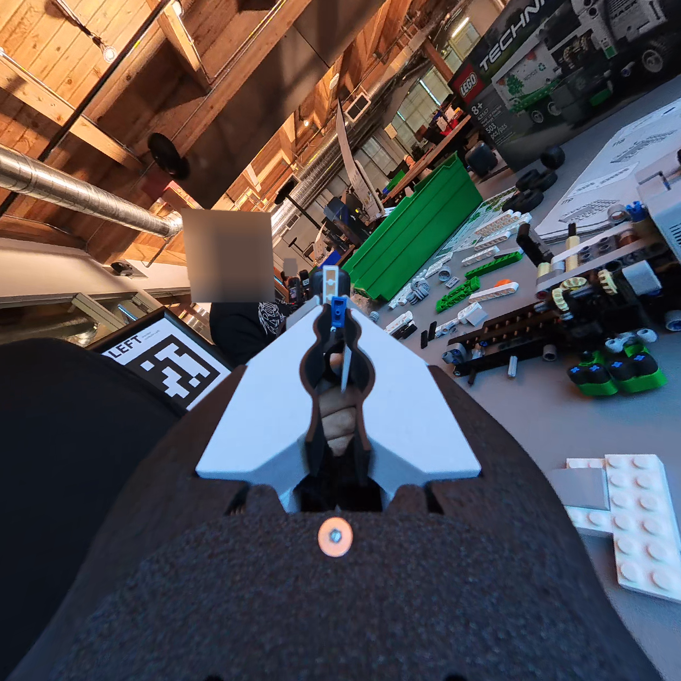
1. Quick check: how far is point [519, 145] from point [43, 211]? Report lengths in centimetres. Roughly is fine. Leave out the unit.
449
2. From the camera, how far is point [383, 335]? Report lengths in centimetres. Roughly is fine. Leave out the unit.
11
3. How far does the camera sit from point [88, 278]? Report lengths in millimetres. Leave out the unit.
3145
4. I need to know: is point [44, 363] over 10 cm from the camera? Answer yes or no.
Yes.
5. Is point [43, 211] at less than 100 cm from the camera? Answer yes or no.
No.
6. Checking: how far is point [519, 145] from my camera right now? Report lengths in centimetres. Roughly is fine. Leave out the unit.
47
